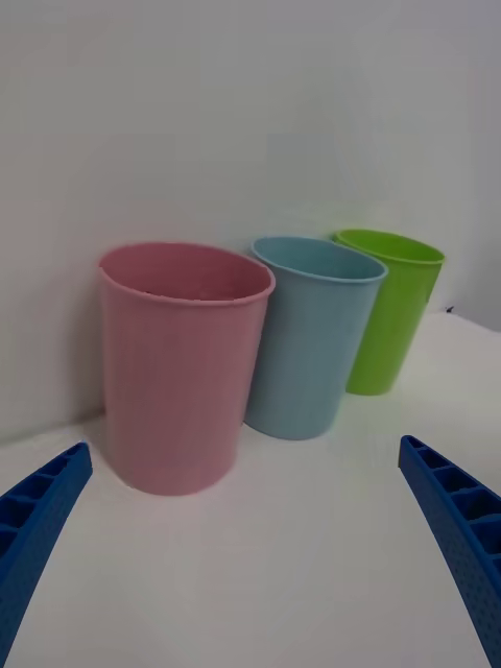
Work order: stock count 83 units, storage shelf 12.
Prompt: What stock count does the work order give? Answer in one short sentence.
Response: The stock count is 83 units.

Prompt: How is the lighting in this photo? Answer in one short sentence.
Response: The lighting is soft and somewhat dim, with no harsh glare.

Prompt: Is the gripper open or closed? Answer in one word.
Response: Open

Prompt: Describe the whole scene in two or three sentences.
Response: Three plain, tapered cups or bins stand in a row on a white surface against a pale wall. From left to right they are pink, light blue and green. Two blue gripper fingers show at the lower left and right edges of the photo.

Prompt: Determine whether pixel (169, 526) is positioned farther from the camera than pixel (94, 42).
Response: Yep.

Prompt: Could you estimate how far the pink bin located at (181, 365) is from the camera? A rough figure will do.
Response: 14 inches.

